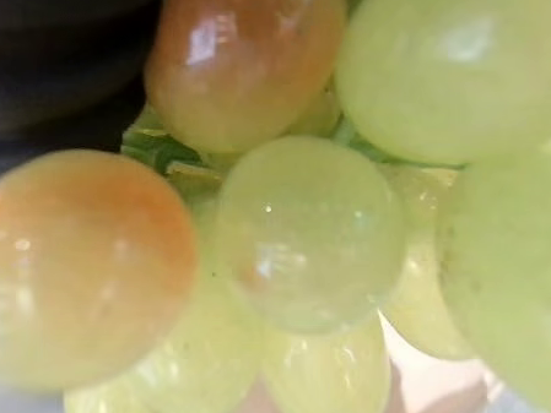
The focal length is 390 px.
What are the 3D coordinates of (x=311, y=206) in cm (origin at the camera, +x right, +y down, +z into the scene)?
(0.6, 0.0, 6.1)

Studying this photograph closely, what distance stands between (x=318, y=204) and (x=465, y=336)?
0.036 m

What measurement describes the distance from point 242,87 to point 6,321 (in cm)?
4.7

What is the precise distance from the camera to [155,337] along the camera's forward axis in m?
0.063

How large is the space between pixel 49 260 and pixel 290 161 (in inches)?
1.50

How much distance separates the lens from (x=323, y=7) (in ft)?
0.199

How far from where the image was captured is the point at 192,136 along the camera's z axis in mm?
68

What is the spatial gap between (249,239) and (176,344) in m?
0.026

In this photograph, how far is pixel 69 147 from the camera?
0.063 metres

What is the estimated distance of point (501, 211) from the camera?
0.062 meters

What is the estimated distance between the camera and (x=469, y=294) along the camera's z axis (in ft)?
0.213

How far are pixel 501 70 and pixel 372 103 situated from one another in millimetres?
18

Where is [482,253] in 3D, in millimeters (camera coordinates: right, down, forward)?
(33, 7, 63)

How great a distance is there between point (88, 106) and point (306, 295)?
0.046 m

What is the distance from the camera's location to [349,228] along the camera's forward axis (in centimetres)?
6.2

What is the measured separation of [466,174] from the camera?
6.9cm

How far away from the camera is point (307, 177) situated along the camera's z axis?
0.204 ft

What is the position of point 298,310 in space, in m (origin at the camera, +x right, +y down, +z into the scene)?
(0.004, 0.017, 0.065)
